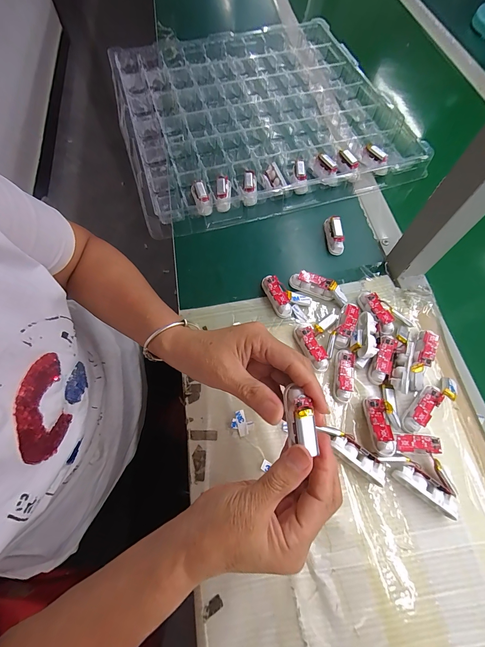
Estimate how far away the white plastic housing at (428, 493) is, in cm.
28.8
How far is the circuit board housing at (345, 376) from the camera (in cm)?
33.4
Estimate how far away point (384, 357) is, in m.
0.33
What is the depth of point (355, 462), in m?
0.29
